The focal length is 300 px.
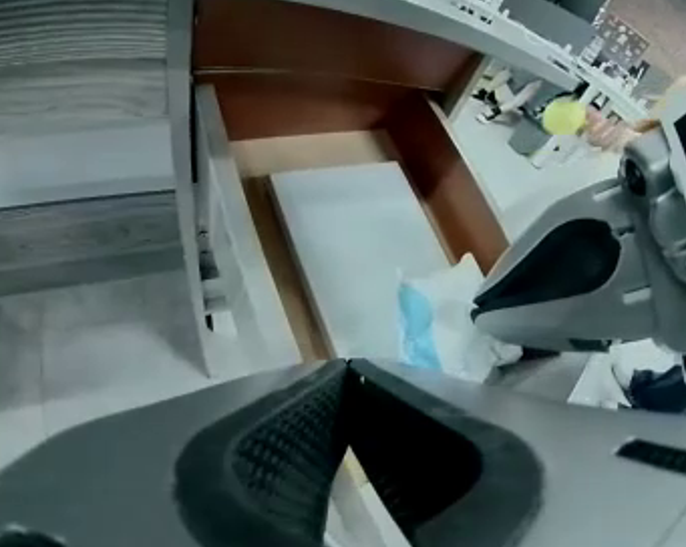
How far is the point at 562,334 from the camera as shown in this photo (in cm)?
12.7

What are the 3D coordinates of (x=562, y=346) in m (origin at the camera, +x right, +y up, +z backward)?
(0.108, -0.040, -0.134)

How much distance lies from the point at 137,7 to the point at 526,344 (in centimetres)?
25.0

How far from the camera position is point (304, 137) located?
0.751 ft

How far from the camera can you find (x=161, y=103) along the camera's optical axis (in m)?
0.128

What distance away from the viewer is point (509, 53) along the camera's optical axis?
134 millimetres

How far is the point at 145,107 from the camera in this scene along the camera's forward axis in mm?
126

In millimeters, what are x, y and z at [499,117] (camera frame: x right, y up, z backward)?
(1241, 1180, -2000)

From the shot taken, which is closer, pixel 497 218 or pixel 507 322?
pixel 507 322

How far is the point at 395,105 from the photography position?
0.787ft

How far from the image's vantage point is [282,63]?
5.89 inches

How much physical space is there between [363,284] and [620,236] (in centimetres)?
14.5

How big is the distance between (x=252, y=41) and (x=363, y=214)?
13.1 centimetres

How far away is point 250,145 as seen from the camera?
204mm

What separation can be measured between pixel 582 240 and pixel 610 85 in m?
2.084

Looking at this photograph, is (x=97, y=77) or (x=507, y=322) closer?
(x=97, y=77)

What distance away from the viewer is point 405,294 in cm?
17.4

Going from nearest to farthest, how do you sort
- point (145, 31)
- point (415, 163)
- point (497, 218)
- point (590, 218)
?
point (145, 31) → point (590, 218) → point (497, 218) → point (415, 163)

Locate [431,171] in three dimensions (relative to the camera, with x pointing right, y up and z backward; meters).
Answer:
(0.077, 0.086, -0.244)

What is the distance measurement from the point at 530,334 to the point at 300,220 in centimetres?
14.6

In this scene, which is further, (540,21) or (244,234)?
(540,21)

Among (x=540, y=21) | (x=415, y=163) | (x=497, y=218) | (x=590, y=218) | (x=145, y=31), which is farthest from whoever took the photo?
(x=540, y=21)

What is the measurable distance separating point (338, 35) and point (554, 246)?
178 millimetres
